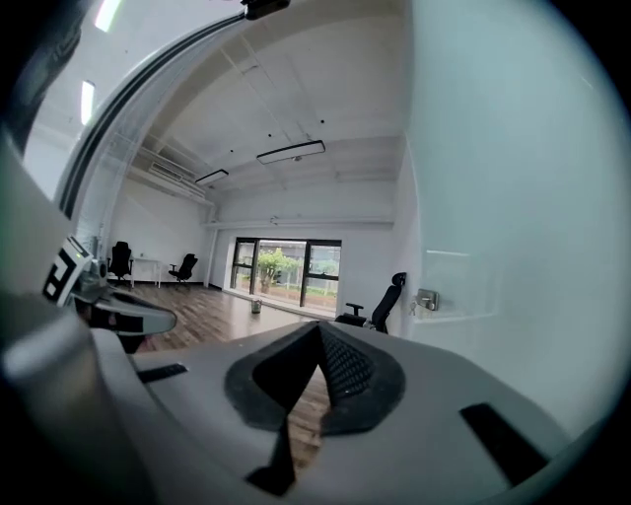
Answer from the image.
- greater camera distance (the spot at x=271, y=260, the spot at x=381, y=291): The spot at x=271, y=260.
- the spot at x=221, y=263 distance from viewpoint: 4.52 meters.
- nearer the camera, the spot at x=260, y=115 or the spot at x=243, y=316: The spot at x=260, y=115.
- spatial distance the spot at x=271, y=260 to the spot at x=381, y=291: 3.03 meters.
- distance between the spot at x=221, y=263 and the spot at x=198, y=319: 2.85 meters.
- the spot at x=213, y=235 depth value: 4.73 meters.
